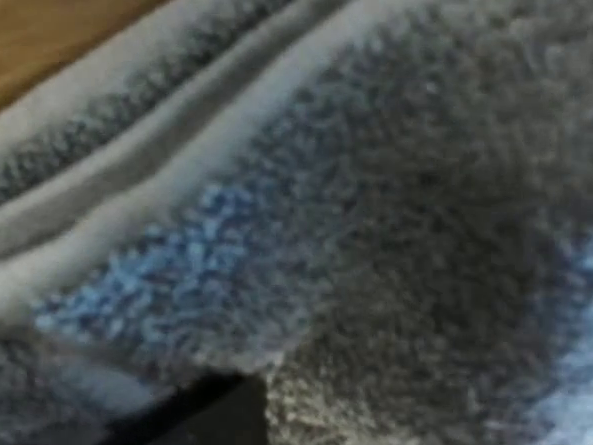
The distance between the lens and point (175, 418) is 10.8 cm.
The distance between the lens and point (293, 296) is 14.0 cm.
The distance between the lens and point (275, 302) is 13.9 cm.
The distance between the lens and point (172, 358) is 13.6 cm.
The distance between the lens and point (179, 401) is 11.1 cm.
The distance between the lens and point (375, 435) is 14.8 cm.
